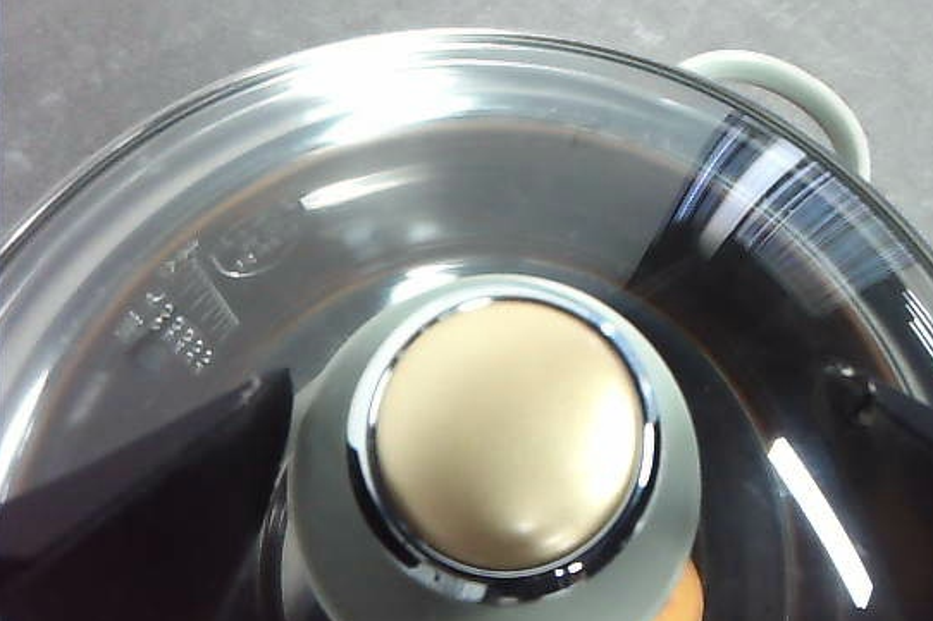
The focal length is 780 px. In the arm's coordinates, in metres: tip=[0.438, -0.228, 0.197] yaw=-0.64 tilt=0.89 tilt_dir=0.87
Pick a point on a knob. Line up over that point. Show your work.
Knob: at (513, 446)
Going straight down, the gripper lands at: (557, 389)
Gap right in the image ~ -0.007 m
Gap up in the image ~ -0.014 m
Image right, in the arm's axes = (cos(yaw), sin(yaw)) = (cos(-0.64), sin(-0.64)) = (0.802, -0.597)
Image up, in the arm's axes = (-sin(yaw), cos(yaw)) = (0.597, 0.802)
Move = gap right * image right + gap up * image up = -0.007 * (0.802, -0.597) + (-0.014) * (0.597, 0.802) = (-0.014, -0.007) m
Target = tip + move = (0.438, -0.228) + (-0.014, -0.007) = (0.424, -0.235) m
Distance to move = sqrt((-0.014)**2 + (-0.007)**2) = 0.016 m
Lined up before moving (within 0.02 m)? 0.016 < 0.02, so yes
